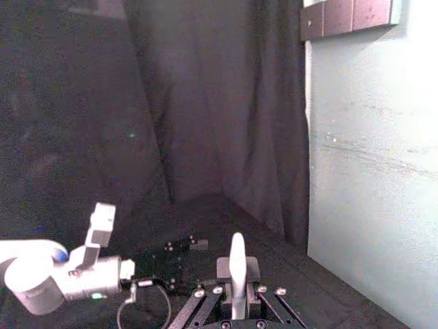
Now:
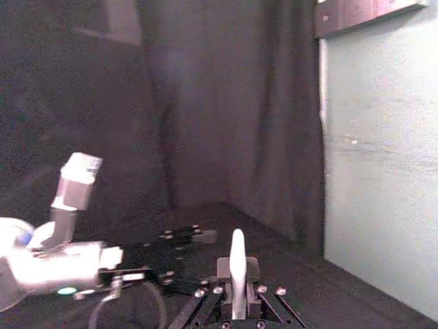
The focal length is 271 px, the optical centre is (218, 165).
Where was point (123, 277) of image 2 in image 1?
[137, 284]
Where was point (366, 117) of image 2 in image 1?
[345, 119]
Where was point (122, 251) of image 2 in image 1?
[134, 262]
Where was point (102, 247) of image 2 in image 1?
[119, 261]
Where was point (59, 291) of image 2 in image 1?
[90, 296]
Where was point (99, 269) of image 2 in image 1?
[120, 280]
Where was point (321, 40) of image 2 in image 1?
[307, 42]
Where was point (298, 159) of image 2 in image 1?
[285, 153]
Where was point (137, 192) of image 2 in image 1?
[139, 189]
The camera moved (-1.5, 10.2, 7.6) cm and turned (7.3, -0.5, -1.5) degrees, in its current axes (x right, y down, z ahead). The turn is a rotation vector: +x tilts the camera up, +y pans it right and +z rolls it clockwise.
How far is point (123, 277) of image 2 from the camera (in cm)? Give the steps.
In image 1: (137, 284)
Lens distortion: small
With the camera's turn undone = (137, 284) rotated by (-7.3, 0.5, 1.5) degrees = (130, 325)
Disparity in y = 325 − 277 = 48 px
Pixels from centre = 325 − 165 = 160 px
Depth = (focal length × move down − pixels from centre × move ahead) / disparity = (271 × 10.2 − 160 × 7.6) / 48 = (2764.2 − 1216) / 48 = 1548.2 / 48 = 32.3 cm
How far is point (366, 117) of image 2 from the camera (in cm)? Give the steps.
In image 1: (345, 119)
Lens distortion: small
With the camera's turn undone = (345, 119) rotated by (-7.3, 0.5, 1.5) degrees = (347, 157)
Disparity in y = 157 − 117 = 40 px
Pixels from centre = 157 − 165 = -8 px
Depth = (focal length × move down − pixels from centre × move ahead) / disparity = (271 × 10.2 − (-8) × 7.6) / 40 = (2764.2 − (-60.8)) / 40 = 2825 / 40 = 70.6 cm
